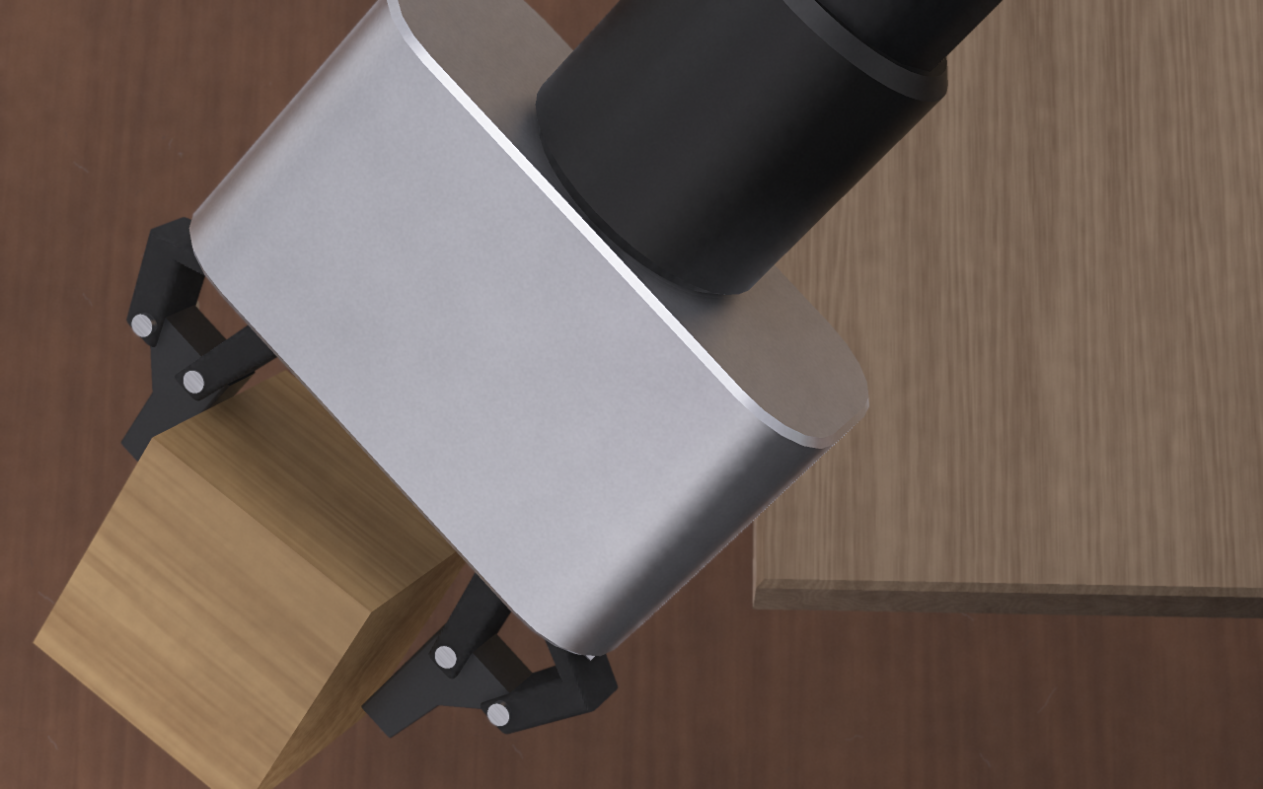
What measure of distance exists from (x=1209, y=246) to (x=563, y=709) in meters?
0.260

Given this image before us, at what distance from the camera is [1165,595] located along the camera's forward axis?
2.249 feet

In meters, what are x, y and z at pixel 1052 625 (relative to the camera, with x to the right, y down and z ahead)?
(0.222, 0.122, 1.463)

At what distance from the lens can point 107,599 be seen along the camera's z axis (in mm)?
537

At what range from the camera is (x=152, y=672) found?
538mm

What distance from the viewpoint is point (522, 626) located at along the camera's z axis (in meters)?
1.466

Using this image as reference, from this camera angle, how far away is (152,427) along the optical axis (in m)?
0.549

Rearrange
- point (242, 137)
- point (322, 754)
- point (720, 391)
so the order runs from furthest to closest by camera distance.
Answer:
point (242, 137) > point (322, 754) > point (720, 391)

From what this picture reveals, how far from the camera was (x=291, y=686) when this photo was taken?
52.7cm

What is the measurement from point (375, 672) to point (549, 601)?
7.3cm

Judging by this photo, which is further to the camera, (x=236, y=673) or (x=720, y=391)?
(x=236, y=673)

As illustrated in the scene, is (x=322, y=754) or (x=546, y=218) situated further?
(x=322, y=754)

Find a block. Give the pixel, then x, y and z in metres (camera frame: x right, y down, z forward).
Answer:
(250, 588), at (-0.072, 0.037, 0.525)

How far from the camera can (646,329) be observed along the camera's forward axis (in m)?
0.482

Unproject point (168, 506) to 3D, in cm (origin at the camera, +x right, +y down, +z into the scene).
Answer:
(-8.8, 2.1, 52.7)

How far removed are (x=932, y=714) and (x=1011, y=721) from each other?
0.041 m

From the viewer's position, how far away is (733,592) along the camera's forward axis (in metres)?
1.470

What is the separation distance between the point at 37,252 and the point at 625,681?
40.1 cm
